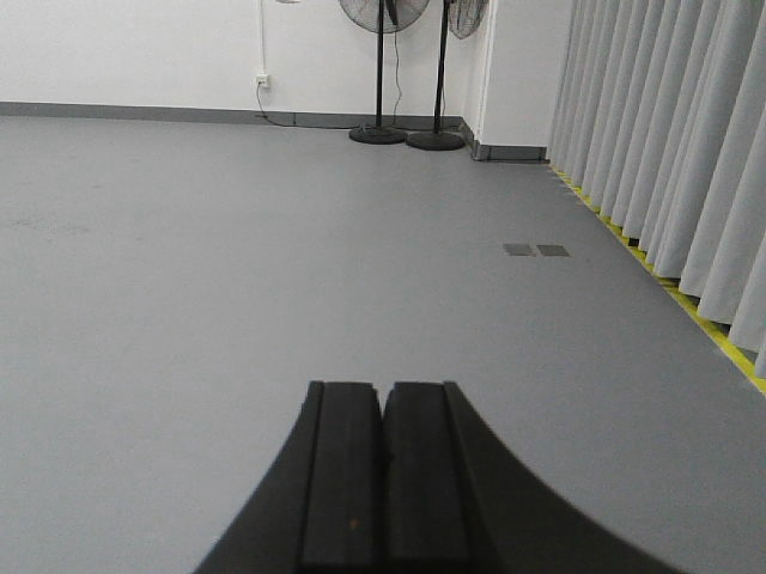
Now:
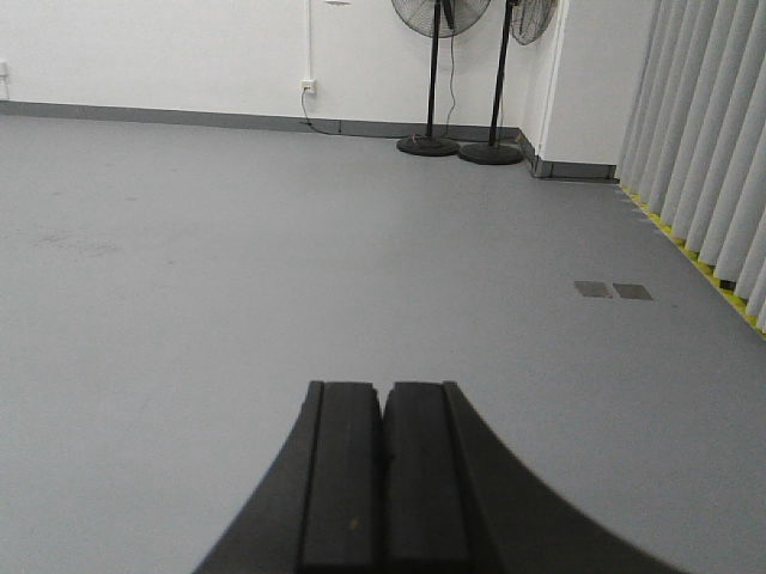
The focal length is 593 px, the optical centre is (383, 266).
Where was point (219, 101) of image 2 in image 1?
[177, 96]
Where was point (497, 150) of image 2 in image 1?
[441, 137]
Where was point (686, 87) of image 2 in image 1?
[598, 73]
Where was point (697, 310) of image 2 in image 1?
[606, 263]
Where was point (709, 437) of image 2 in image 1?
[605, 356]
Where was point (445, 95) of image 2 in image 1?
[392, 87]
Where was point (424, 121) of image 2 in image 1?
[373, 112]
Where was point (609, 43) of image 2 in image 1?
[535, 36]
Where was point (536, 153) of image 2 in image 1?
[476, 138]
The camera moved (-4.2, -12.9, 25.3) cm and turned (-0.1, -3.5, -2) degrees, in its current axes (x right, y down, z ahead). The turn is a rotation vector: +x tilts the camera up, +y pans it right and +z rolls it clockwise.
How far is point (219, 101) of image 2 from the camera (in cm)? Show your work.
Same point in image 1: (177, 96)
Lens distortion: small
With the camera's turn undone = (177, 96) rotated by (0.1, 3.5, 2) degrees = (223, 92)
Shift in y = 92 - 101 = -9 px, too small to triangulate
Depth by eye ≈ 384.7 cm
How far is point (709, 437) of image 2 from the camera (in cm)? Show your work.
Same point in image 1: (605, 356)
Lens distortion: small
With the camera's turn undone = (605, 356) rotated by (0.1, 3.5, 2) degrees = (644, 366)
Shift in y = 366 - 437 = -71 px
Pixels from centre = 366 - 266 = 100 px
Depth = (focal length × move down - pixels from centre × move ahead) / shift = (593 × (-12.9) - 100 × 25.3) / (-71) = (-7649.7 - 2530) / (-71) = -10179.7 / (-71) = 143.4 cm
